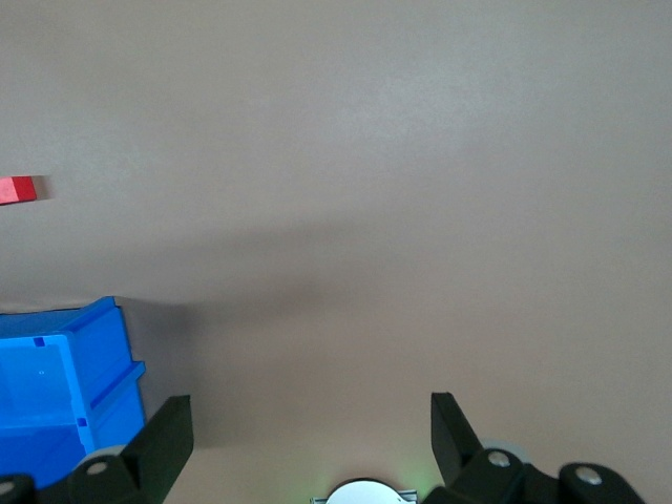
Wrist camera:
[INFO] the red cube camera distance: 22.3 in.
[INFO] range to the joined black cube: Not in this picture.
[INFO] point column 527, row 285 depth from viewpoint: 23.9 in.
